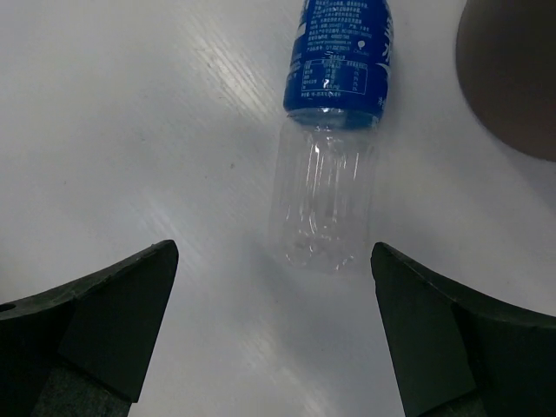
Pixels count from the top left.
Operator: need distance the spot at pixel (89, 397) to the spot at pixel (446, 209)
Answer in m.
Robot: 0.235
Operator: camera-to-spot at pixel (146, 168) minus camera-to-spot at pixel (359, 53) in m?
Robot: 0.082
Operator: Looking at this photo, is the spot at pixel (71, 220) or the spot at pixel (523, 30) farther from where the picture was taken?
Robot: spot at pixel (71, 220)
